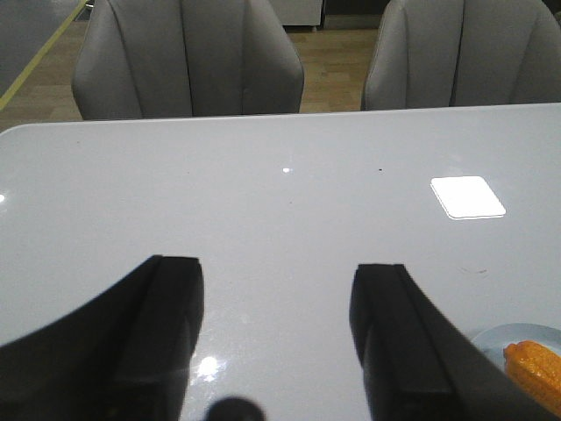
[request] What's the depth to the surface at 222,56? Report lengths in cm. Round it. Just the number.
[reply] 102
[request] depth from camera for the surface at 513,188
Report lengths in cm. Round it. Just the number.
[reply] 66
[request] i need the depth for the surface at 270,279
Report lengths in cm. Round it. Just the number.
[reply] 51
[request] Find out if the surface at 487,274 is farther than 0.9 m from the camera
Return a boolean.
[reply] False
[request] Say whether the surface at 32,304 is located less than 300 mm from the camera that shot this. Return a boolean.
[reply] False
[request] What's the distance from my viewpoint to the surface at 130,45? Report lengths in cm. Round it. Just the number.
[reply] 96
